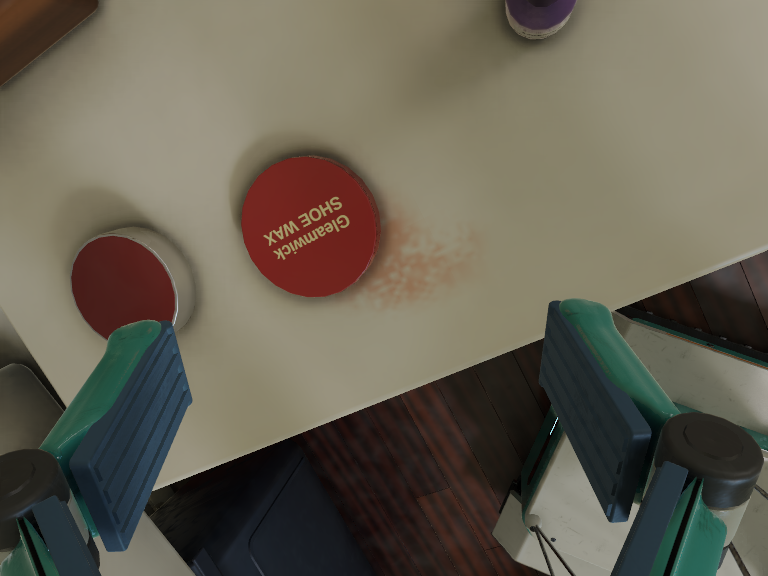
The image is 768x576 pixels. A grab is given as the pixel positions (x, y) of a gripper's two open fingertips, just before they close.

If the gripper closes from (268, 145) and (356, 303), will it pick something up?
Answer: Yes

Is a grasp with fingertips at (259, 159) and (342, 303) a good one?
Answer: Yes

